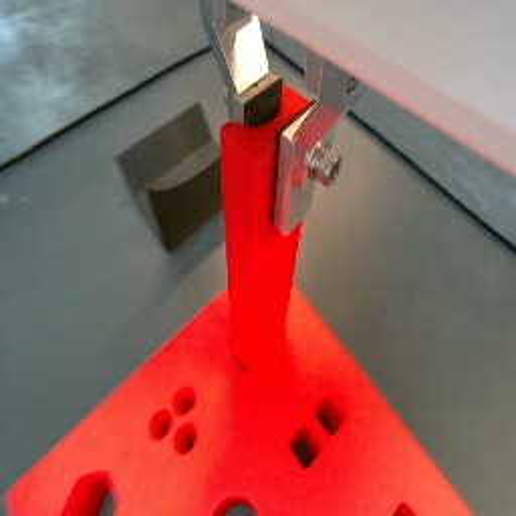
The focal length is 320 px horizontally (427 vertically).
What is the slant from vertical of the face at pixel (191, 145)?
35 deg.
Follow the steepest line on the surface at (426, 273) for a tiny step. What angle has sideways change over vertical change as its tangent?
90 deg.
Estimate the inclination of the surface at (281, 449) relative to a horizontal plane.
1 deg.
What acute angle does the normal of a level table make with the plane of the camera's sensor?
55 deg.
